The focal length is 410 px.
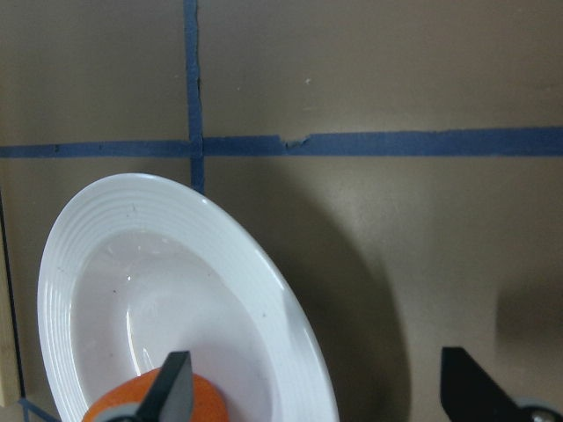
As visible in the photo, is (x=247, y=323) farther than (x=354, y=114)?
Yes

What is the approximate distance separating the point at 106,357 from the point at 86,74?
18.7 cm

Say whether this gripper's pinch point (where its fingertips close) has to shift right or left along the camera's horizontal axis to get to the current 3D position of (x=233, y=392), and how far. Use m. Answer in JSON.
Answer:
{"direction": "left", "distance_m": 0.039}

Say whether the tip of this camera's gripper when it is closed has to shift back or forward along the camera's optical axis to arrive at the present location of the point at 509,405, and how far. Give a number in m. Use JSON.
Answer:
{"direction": "back", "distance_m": 0.050}

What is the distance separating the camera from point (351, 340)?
0.620ft

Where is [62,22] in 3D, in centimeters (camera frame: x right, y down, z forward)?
(-14.8, -12.7, 27.3)

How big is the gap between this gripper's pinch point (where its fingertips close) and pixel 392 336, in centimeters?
4.0

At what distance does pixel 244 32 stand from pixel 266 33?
1.3 centimetres

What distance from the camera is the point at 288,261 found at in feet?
0.66

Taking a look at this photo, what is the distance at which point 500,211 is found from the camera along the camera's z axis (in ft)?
0.49

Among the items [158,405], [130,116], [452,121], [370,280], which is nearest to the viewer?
[158,405]

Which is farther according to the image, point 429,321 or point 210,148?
point 210,148

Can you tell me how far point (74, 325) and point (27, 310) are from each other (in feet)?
0.43

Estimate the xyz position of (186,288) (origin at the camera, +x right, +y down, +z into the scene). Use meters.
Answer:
(-0.054, 0.044, 0.231)

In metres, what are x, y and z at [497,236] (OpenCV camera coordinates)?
(0.079, 0.009, 0.151)

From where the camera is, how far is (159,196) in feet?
0.64

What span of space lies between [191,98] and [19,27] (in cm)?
18.4

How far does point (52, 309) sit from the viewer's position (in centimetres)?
26.8

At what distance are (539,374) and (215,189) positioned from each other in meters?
0.17

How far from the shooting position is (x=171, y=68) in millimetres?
226

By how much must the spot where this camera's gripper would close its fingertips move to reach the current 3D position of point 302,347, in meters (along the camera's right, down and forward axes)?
(-0.004, -0.003, 0.002)

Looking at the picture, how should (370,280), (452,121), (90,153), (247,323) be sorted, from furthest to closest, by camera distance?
(90,153), (247,323), (370,280), (452,121)

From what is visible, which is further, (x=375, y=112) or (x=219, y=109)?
(x=219, y=109)

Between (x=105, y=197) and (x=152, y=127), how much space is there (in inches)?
2.01

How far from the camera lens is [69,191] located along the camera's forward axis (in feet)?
0.98

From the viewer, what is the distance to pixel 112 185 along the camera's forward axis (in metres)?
0.21

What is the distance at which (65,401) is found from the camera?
275 millimetres
